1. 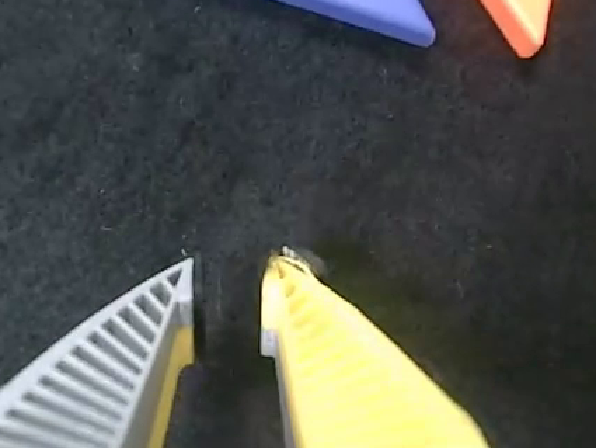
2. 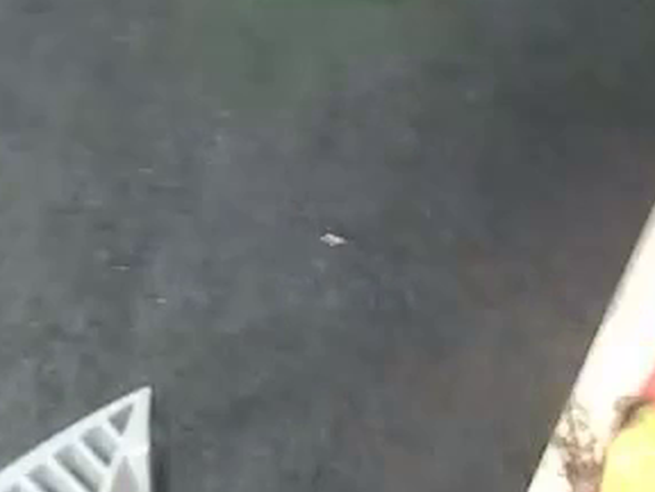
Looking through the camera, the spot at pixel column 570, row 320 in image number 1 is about 0.142 meters away.
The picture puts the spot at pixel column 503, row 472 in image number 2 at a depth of 0.238 meters.
